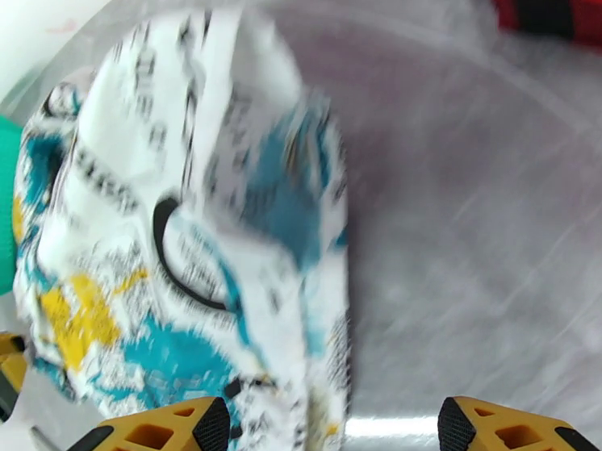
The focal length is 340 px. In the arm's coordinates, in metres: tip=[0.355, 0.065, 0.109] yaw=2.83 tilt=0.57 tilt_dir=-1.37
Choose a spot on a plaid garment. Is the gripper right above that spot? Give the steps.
Plaid garment: pixel (557, 16)
Going straight down, the gripper lands at: (391, 337)
Gap right in the picture ~ 0.111 m
Gap up in the picture ~ 0.175 m
Picture right, in the arm's axes = (cos(yaw), sin(yaw)) = (cos(2.83), sin(2.83)) = (-0.952, 0.307)
Picture up, in the arm's axes = (-sin(yaw), cos(yaw)) = (-0.307, -0.952)
Move = gap right * picture right + gap up * picture up = 0.111 * (-0.952, 0.307) + 0.175 * (-0.307, -0.952) = (-0.159, -0.133) m
Target = tip + move = (0.355, 0.065) + (-0.159, -0.133) = (0.196, -0.068) m
Length of the move = sqrt((-0.159)**2 + (-0.133)**2) = 0.207 m
Lined up (within 0.02 m)? 0.207 >= 0.02, so no
